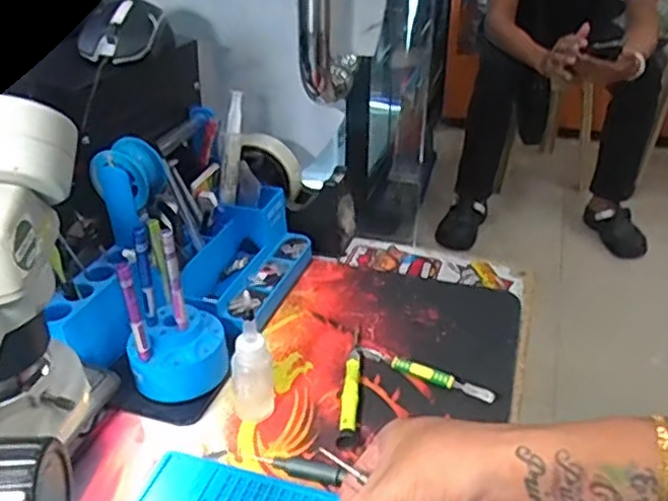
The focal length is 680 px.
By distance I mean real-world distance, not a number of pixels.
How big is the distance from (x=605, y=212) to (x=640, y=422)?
6.294 ft

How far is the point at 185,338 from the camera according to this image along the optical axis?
0.521 metres

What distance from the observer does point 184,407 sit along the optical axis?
0.522 m

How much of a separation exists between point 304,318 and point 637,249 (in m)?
1.727

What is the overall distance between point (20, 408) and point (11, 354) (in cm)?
3.6

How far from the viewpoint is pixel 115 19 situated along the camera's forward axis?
0.574 m

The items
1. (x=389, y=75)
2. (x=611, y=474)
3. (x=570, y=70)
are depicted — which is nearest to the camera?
(x=611, y=474)

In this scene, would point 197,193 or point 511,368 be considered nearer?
point 511,368

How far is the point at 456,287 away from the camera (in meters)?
0.667

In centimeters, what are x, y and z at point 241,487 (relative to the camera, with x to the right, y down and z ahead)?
(-6.4, 16.2, 46.6)

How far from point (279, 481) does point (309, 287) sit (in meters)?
0.230

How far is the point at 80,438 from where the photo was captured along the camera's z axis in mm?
503

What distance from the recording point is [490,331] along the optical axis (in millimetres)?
617

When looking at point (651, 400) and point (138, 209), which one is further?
point (651, 400)

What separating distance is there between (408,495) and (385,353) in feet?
0.758

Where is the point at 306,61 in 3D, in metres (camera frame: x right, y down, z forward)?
(-0.027, -0.184, 0.662)

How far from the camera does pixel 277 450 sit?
49.6 centimetres

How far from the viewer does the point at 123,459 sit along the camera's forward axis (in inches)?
19.00

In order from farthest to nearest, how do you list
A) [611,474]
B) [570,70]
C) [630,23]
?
[630,23] > [570,70] > [611,474]

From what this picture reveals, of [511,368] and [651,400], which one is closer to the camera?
[511,368]

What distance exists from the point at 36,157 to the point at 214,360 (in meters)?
0.237

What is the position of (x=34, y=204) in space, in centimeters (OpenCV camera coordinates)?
(-15.8, -2.4, 35.7)

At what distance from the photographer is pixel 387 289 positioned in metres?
0.658
